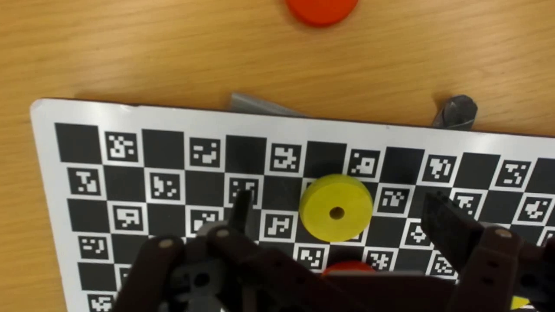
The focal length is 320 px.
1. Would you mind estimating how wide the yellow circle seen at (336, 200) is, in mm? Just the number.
36
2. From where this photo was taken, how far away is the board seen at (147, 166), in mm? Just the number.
159
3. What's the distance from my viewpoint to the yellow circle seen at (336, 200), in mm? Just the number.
158
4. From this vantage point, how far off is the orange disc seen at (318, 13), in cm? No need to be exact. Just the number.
15
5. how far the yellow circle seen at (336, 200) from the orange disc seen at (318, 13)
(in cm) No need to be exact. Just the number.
9
